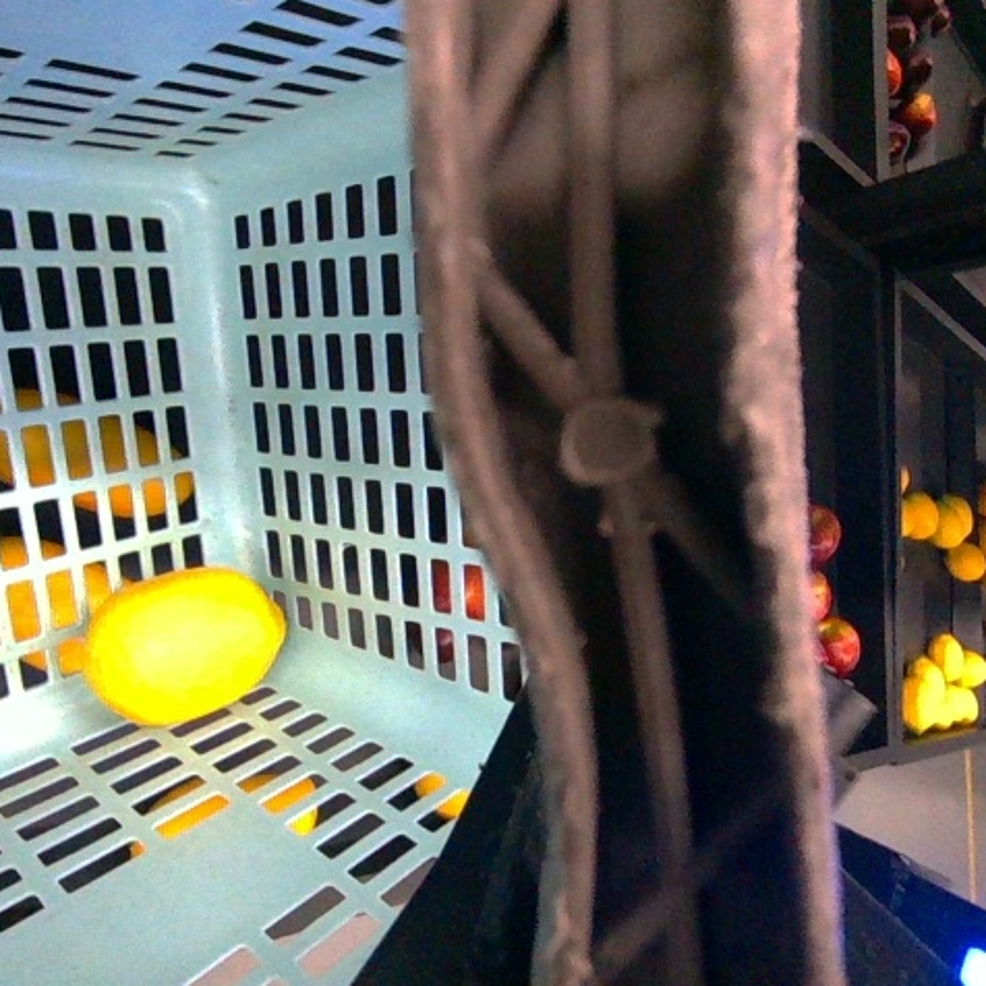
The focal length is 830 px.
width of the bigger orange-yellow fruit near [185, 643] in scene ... 7.5 cm
